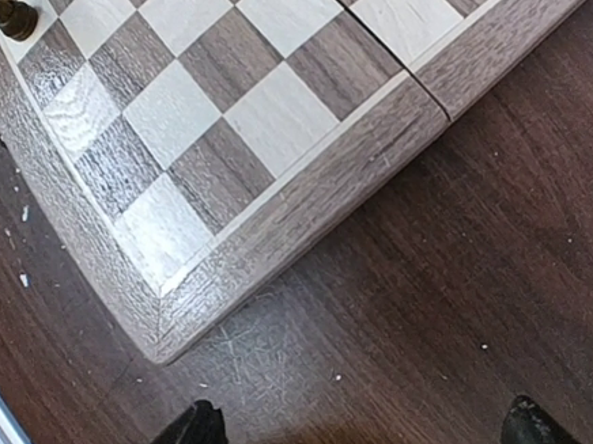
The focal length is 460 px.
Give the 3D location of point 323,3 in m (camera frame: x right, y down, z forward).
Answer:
(0.008, -0.078, 0.152)

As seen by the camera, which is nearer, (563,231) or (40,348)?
(563,231)

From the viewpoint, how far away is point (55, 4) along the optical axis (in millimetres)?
173

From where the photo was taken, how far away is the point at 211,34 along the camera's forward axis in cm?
16.0

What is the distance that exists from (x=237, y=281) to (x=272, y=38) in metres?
0.087

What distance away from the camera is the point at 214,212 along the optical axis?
161mm

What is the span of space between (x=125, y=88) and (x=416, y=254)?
0.130 meters

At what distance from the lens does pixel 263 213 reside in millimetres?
158

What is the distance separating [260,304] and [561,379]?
0.427 ft

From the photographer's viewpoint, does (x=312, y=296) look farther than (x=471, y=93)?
Yes

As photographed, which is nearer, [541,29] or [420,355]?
[541,29]

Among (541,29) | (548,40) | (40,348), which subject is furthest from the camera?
(40,348)

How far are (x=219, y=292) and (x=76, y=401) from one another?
114mm

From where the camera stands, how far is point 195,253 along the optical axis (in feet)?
0.533

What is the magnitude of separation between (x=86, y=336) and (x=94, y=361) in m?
0.013

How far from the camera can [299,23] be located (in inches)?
6.05

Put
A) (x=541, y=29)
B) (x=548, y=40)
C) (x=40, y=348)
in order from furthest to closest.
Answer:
(x=40, y=348) > (x=548, y=40) > (x=541, y=29)

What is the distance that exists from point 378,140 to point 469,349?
92mm

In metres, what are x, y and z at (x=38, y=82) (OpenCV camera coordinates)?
(-0.114, -0.057, 0.175)

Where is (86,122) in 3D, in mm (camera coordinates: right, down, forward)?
(-85, -38, 170)

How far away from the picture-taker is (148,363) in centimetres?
19.5

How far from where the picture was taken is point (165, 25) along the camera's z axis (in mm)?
163

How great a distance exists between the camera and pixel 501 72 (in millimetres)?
142
